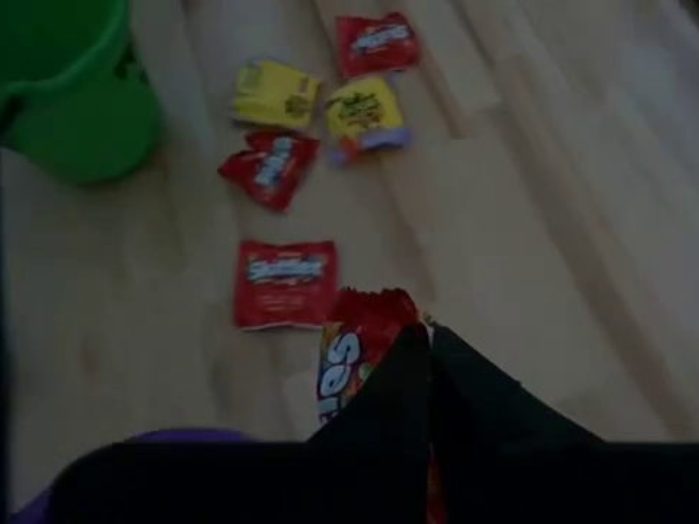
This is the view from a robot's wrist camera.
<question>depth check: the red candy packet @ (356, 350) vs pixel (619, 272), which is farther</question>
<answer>Pixel (619, 272)</answer>
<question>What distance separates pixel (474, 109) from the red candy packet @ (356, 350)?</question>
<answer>15.0 inches</answer>
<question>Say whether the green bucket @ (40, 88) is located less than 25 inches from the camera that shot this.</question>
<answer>Yes</answer>
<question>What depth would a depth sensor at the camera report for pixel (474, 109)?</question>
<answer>17.5 inches</answer>
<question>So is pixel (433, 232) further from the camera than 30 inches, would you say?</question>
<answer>No</answer>
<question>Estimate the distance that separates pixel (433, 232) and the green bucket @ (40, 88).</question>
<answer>11.4 inches</answer>
